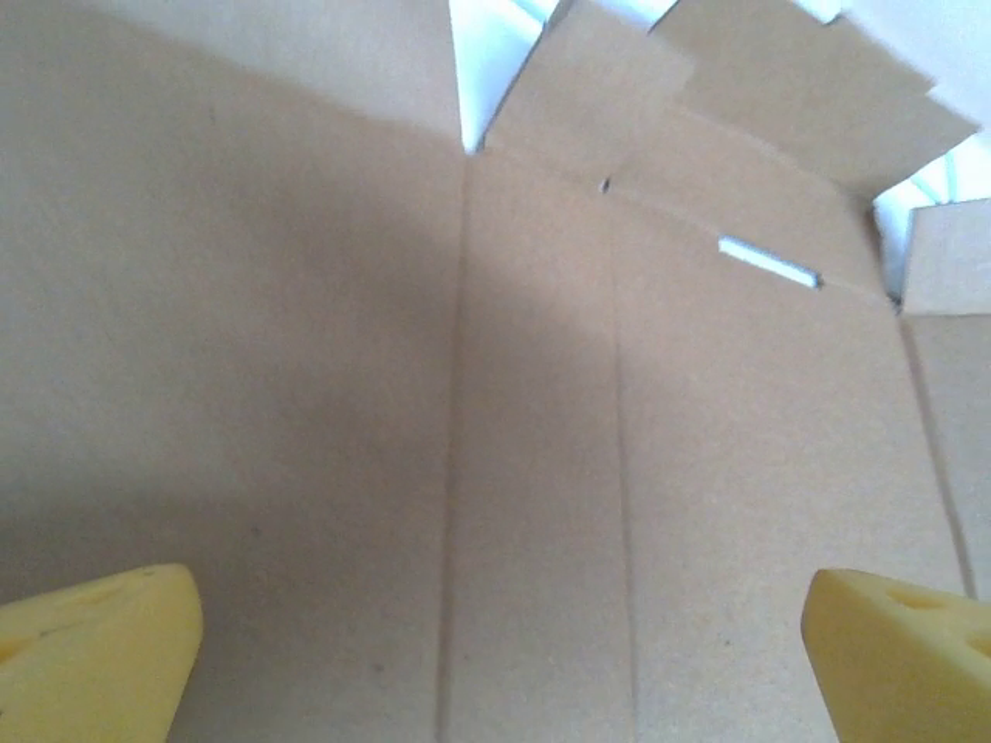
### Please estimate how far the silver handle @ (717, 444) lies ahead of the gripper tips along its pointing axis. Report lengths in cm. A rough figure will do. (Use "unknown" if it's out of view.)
unknown

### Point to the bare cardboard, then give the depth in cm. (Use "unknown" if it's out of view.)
(620, 387), 18 cm

